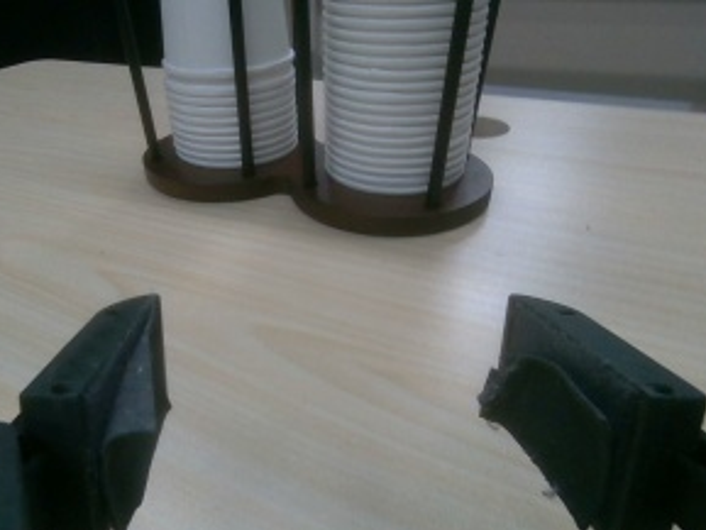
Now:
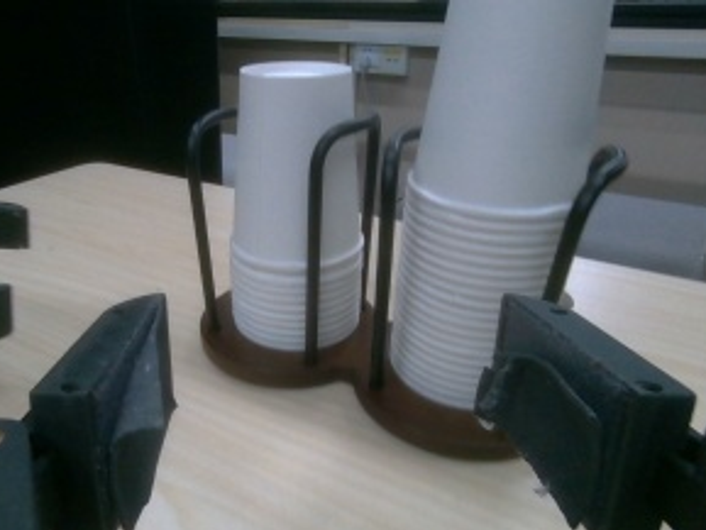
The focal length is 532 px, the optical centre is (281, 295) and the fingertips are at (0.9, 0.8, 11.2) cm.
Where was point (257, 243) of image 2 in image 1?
[184, 53]
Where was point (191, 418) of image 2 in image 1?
[136, 229]
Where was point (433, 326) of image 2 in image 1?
[357, 108]
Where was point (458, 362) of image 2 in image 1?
[383, 144]
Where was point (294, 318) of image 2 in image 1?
[228, 132]
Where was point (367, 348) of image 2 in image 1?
[299, 156]
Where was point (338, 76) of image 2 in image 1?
out of view
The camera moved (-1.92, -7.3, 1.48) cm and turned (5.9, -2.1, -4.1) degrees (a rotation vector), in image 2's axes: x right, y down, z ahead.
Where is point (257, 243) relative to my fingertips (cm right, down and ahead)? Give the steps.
Same point in image 1: (184, 53)
Lens distortion: small
Without the rotation = (184, 53) rotated by (-5.9, 2.1, 4.1) degrees = (222, 112)
Shift in y = 112 - 243 = -131 px
Pixels from centre = 112 - 295 = -183 px
Depth = (focal length · move down - pixels from centre · move ahead) / shift = (532 · (-7.3) - (-183) · 1.48) / (-131) = (-3883.6 - (-270.84)) / (-131) = -3612.76 / (-131) = 27.6 cm
Right of the camera = (x - centre x) · depth / focal length = (257 - 281) · 27.6 / 532 = -1.2 cm
Down from the camera = (y - centre y) · depth / focal length = (243 - 295) · 27.6 / 532 = -2.7 cm
From the fingertips = (right, down, depth) - fingertips = (-1.2, -2.7, 27.6) - (0.9, 0.8, 11.2) = (-2.1, -3.5, 16.4) cm
Is that point where the fingertips would close? no
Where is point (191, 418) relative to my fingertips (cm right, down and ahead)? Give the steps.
Same point in image 1: (136, 229)
Lens distortion: small
Without the rotation = (136, 229) rotated by (-5.9, 2.1, 4.1) degrees = (161, 275)
Shift in y = 275 - 418 = -143 px
Pixels from centre = 275 - 295 = -20 px
Depth = (focal length · move down - pixels from centre · move ahead) / shift = (532 · (-7.3) - (-20) · 1.48) / (-143) = (-3883.6 - (-29.6)) / (-143) = -3854 / (-143) = 27.0 cm
Right of the camera = (x - centre x) · depth / focal length = (191 - 281) · 27.0 / 532 = -4.6 cm
Down from the camera = (y - centre y) · depth / focal length = (418 - 295) · 27.0 / 532 = 6.2 cm
From the fingertips = (right, down, depth) - fingertips = (-4.6, 6.2, 27.0) - (0.9, 0.8, 11.2) = (-5.5, 5.4, 15.8) cm
Is that point where the fingertips would close? no
